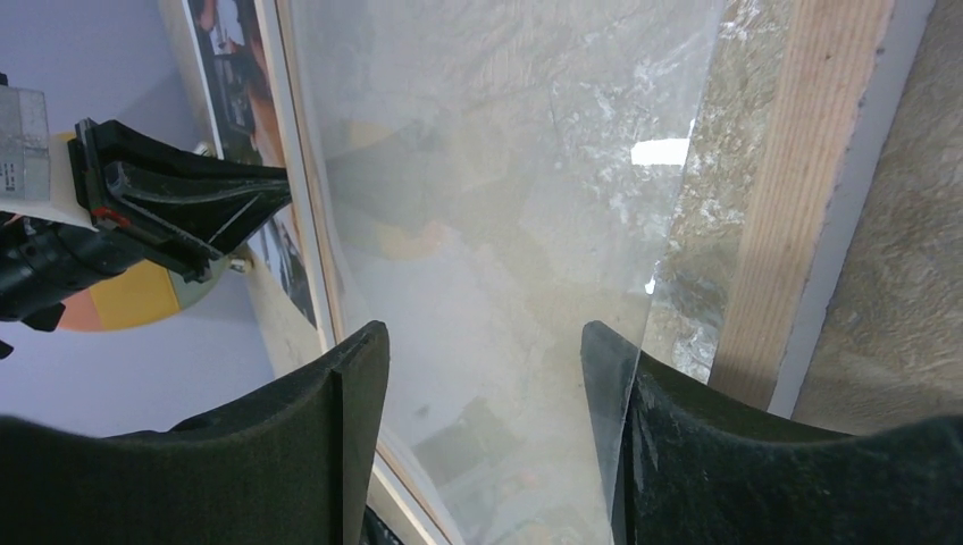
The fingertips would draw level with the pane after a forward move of 82 mm.
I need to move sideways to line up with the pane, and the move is 5 mm right.
